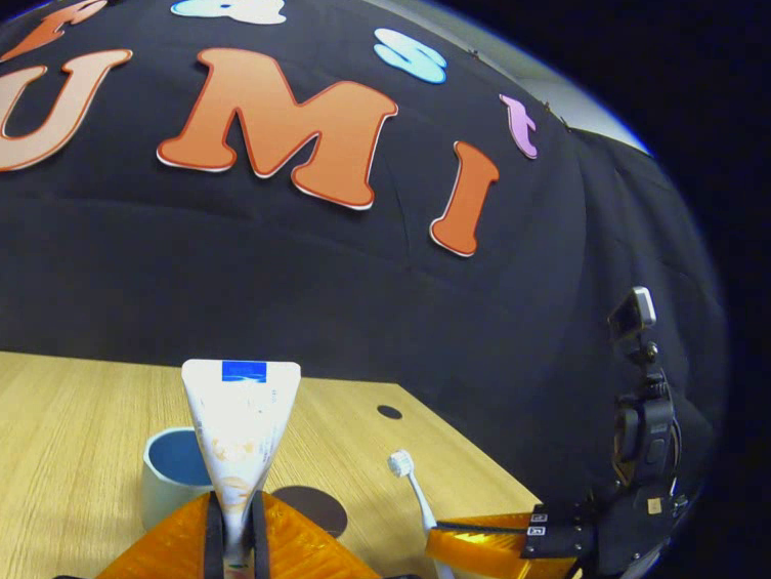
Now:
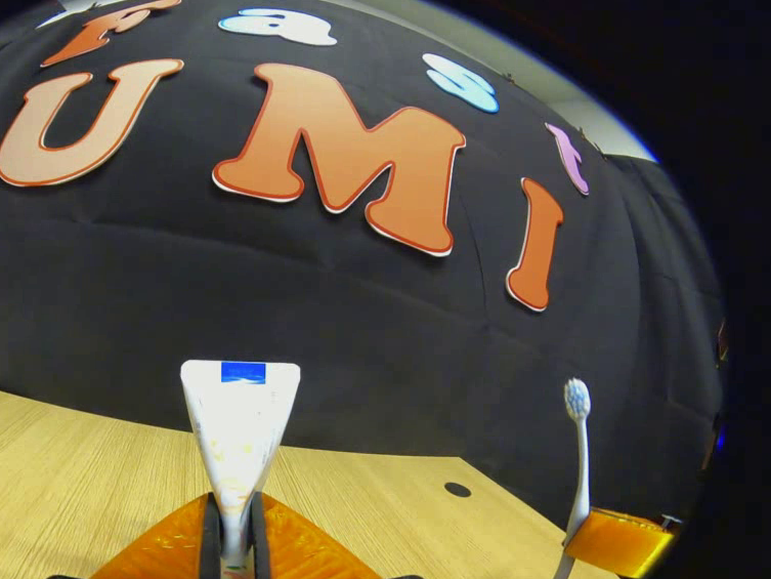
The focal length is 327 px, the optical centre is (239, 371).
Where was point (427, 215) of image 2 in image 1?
[350, 175]
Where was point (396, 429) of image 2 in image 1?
[329, 358]
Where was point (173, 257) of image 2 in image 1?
[126, 223]
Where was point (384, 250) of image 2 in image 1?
[310, 207]
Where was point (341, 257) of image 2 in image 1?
[270, 214]
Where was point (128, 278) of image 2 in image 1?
[89, 243]
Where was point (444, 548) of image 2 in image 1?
[371, 462]
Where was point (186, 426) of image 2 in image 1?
[147, 363]
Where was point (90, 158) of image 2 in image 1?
[48, 144]
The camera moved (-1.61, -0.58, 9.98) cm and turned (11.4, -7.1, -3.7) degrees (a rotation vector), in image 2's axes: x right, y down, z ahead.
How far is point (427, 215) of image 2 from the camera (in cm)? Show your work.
In image 1: (350, 175)
Lens distortion: too large to triangulate
Depth: about 40.3 cm
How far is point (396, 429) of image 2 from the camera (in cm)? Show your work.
In image 1: (329, 358)
Lens distortion: too large to triangulate
Depth: about 53.3 cm
